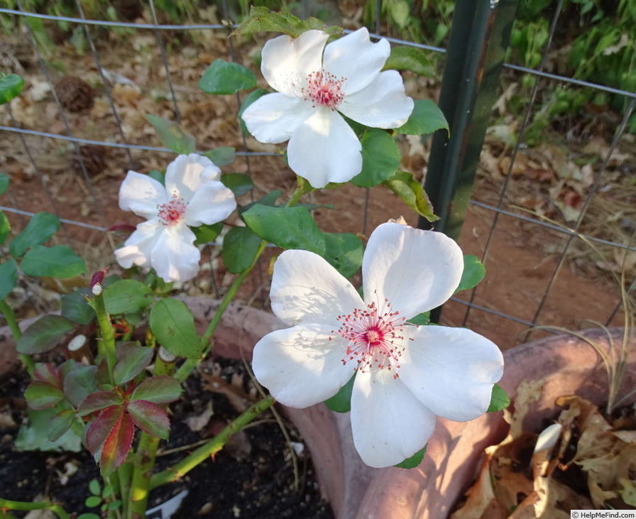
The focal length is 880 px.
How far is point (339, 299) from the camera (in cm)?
31.3
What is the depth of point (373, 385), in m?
0.311
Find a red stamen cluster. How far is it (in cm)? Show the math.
Location: (373, 337)
Opposite edges: (355, 309), (397, 377)
Size in pixels = sqrt((397 - 355)^2 + (377 - 309)^2) = 80 px
Real size: about 2.8 cm
Depth = focal length * real size / size in pixels = 880 * 2.8 / 80 = 30.8 cm
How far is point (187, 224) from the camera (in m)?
0.390
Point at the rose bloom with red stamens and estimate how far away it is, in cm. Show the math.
Location: (378, 342)
Opposite edges: (274, 278), (487, 408)
Size in pixels = sqrt((487 - 274)^2 + (408 - 278)^2) = 250 px
Real size: about 8.7 cm
Depth = focal length * real size / size in pixels = 880 * 8.7 / 250 = 30.6 cm
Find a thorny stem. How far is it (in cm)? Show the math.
Location: (233, 292)
Opposite edges: (179, 380), (305, 181)
Size in pixels = sqrt((305 - 179)^2 + (380 - 181)^2) = 236 px
Real size: about 10.6 cm
Depth = focal length * real size / size in pixels = 880 * 10.6 / 236 = 39.5 cm
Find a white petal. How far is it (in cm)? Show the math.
Location: (451, 370)
Opposite edges: (407, 344), (490, 393)
Size in pixels = sqrt((490 - 407)^2 + (393 - 344)^2) = 96 px
Real size: about 3.3 cm
Depth = focal length * real size / size in pixels = 880 * 3.3 / 96 = 30.2 cm
